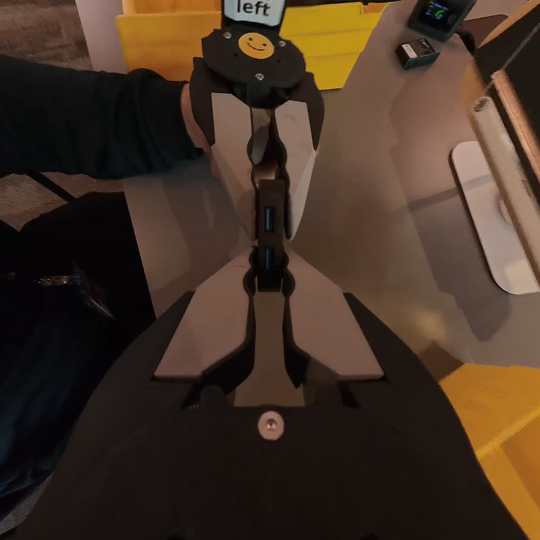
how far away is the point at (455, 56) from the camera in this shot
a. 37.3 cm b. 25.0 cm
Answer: a.
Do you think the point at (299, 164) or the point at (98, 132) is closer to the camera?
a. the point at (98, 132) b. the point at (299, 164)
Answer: b.
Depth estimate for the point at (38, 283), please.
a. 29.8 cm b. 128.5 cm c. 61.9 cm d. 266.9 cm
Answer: a.
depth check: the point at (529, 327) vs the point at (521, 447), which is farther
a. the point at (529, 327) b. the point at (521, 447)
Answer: a.
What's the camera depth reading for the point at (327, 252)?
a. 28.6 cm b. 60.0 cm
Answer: a.
